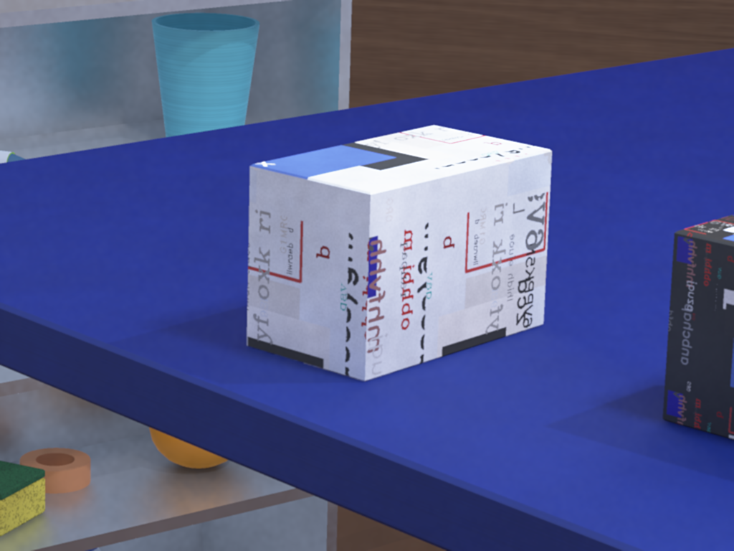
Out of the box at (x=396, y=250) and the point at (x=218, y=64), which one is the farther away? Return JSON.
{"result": "point at (x=218, y=64)"}
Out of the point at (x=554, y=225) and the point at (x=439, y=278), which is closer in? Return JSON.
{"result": "point at (x=439, y=278)"}
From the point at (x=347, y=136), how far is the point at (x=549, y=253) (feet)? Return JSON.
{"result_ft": 0.9}
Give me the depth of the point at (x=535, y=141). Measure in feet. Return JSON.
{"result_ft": 4.9}
